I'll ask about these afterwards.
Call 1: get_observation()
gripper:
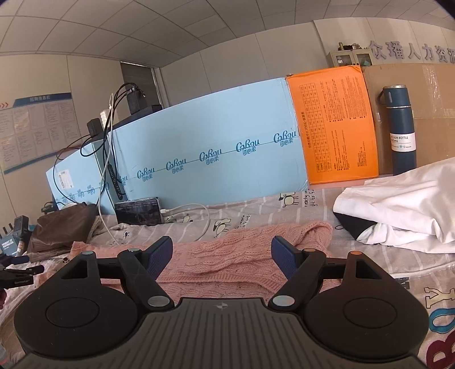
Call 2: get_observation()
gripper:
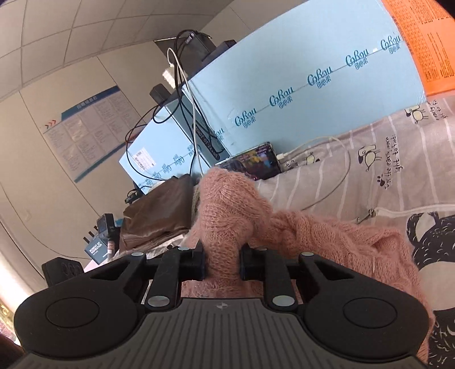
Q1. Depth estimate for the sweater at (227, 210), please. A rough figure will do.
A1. It's about 12 cm away.

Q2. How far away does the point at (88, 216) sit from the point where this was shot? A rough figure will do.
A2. Estimated at 185 cm.

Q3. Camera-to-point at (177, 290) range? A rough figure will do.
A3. 6 cm, roughly.

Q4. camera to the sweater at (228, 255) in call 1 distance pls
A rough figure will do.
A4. About 27 cm.

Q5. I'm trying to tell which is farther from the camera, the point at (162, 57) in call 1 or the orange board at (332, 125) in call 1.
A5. The point at (162, 57) in call 1, by depth.

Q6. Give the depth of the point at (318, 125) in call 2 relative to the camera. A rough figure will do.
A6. Estimated at 37 cm.

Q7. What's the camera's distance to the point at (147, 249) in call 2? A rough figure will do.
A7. The depth is 48 cm.

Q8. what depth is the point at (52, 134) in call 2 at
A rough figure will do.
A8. The camera is 167 cm from the point at (52, 134) in call 2.

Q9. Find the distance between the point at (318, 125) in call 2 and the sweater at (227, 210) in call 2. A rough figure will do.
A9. The distance is about 34 cm.

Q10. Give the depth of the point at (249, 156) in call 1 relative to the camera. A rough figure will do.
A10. 47 cm from the camera.

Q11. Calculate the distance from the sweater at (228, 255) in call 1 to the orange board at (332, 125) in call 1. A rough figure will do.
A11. The distance is about 40 cm.

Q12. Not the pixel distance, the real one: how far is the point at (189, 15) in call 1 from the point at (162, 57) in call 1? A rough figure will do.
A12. Around 149 cm, point to point.

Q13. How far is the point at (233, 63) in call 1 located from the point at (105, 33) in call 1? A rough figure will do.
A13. It comes to 248 cm.

